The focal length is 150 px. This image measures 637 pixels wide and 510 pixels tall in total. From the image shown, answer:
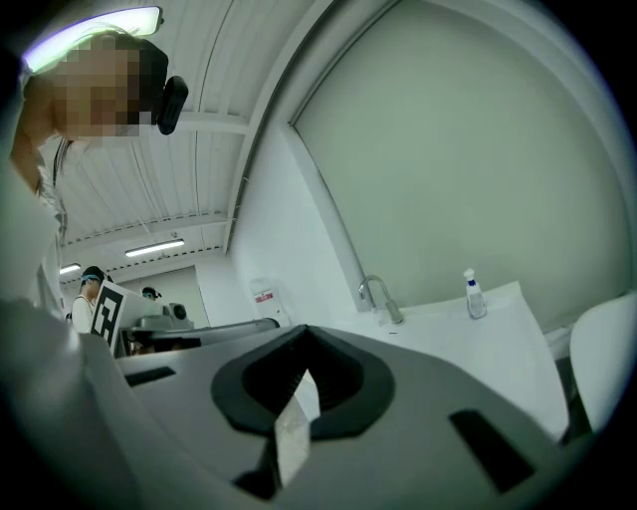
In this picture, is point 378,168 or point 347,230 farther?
point 347,230

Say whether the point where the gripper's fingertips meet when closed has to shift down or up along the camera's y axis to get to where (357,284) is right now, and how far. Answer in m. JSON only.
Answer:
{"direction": "down", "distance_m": 0.141}

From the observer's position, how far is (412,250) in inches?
27.23

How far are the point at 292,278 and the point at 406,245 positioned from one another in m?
1.00

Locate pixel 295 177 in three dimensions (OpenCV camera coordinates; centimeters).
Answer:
(-14.8, -57.9, 107.8)

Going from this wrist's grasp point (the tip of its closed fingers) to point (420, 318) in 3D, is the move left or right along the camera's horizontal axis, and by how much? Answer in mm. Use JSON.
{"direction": "right", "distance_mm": 446}

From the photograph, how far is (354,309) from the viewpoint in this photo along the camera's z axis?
855 mm

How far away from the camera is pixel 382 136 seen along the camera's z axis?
26.45 inches

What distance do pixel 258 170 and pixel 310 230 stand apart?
118.2 centimetres

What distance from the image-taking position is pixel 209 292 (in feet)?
11.61

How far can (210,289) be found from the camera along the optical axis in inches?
140.75

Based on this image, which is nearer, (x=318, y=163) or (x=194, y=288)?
(x=318, y=163)

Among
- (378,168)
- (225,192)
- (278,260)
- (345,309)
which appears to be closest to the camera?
(378,168)

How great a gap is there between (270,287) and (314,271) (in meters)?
0.78

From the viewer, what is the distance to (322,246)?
0.98 metres

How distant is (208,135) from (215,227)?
2.26 m

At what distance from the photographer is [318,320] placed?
3.879ft

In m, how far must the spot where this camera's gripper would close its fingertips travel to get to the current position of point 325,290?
0.95

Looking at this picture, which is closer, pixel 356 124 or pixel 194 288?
pixel 356 124

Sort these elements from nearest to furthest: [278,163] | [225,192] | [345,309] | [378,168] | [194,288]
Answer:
[378,168], [345,309], [278,163], [225,192], [194,288]

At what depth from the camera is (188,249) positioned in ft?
11.01

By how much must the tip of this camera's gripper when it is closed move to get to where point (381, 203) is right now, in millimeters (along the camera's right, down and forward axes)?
(383, -330, 670)

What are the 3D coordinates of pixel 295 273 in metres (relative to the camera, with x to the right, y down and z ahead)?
(-0.173, 0.180, 1.324)

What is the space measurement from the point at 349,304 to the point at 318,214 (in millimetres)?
597

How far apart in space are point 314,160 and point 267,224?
85.0cm

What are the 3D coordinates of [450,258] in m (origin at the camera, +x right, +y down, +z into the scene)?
(0.627, 0.024, 0.555)

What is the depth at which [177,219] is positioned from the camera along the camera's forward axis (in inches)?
84.39
